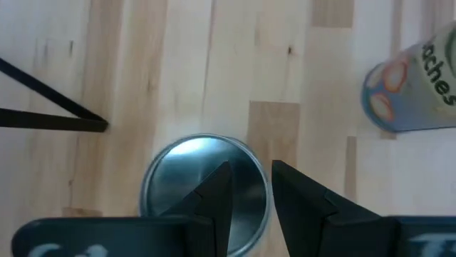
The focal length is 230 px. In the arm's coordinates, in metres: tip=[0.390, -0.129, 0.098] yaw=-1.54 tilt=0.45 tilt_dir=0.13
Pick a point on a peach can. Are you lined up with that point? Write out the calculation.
Peach can: pixel (415, 87)
Going straight down, the gripper lands at: (251, 170)
Offset right in the picture ≈ 0.106 m
Offset up in the picture ≈ 0.050 m
Picture right, in the arm's axes = (cos(yaw), sin(yaw)) = (cos(-1.54), sin(-1.54)) = (0.031, -1.000)
Picture up, in the arm's axes = (-sin(yaw), cos(yaw)) = (1.000, 0.031)
Move = offset right * picture right + offset up * picture up = 0.106 * (0.031, -1.000) + 0.050 * (1.000, 0.031) = (0.053, -0.104) m
New position = tip + move = (0.390, -0.129) + (0.053, -0.104) = (0.443, -0.233) m
Length of the move = sqrt(0.053^2 + (-0.104)^2) = 0.117 m
Lined up (within 0.02 m)? 0.117 >= 0.02, so no
